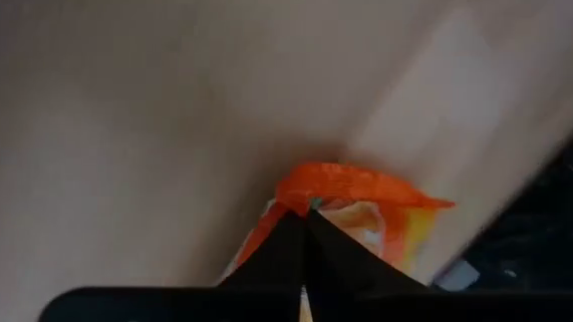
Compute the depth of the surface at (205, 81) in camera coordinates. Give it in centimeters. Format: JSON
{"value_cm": 8.8}
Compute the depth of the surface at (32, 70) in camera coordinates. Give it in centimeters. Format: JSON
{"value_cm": 6.7}
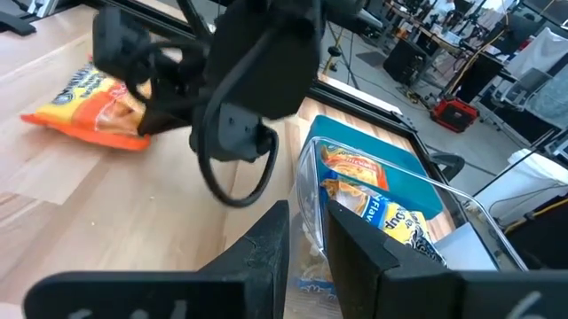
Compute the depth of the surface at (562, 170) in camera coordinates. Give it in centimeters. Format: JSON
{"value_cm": 209.3}
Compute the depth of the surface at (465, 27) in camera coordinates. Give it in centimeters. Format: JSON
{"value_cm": 382.0}
